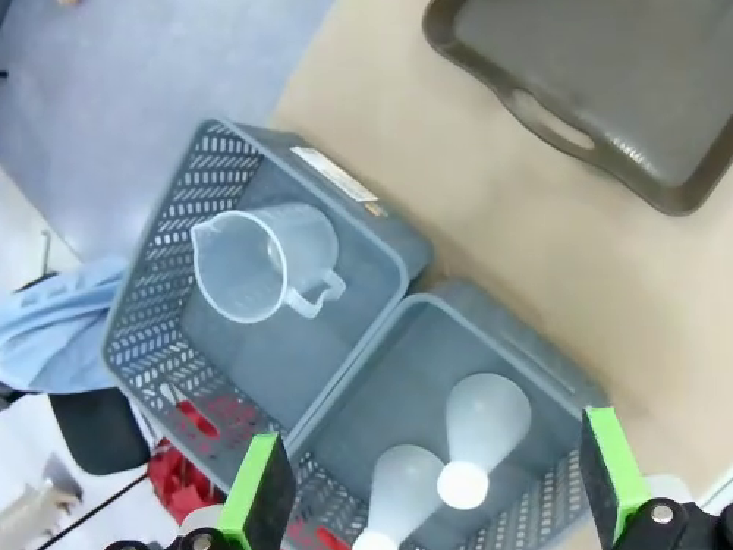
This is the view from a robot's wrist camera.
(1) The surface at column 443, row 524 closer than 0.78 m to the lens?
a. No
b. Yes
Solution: b. Yes
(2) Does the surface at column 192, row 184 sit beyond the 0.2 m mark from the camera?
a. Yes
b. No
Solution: a. Yes
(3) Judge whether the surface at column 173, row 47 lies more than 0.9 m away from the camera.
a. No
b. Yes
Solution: b. Yes
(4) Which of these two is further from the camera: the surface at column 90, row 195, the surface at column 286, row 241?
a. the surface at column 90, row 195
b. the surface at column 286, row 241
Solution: a. the surface at column 90, row 195
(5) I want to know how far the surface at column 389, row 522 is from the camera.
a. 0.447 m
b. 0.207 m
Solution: a. 0.447 m
